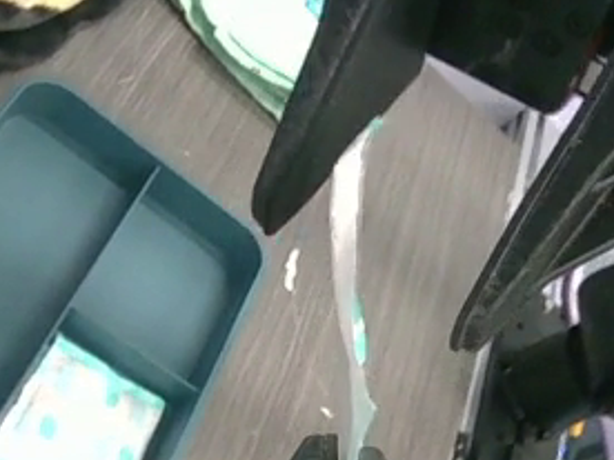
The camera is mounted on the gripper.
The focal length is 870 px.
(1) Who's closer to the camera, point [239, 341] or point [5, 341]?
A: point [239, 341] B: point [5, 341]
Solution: B
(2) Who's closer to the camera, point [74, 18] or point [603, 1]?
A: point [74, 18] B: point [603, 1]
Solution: B
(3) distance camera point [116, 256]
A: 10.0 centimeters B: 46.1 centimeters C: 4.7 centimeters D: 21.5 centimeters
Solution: B
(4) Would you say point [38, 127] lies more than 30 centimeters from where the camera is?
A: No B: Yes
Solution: B
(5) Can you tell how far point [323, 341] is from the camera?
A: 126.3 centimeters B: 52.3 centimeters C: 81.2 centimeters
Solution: B
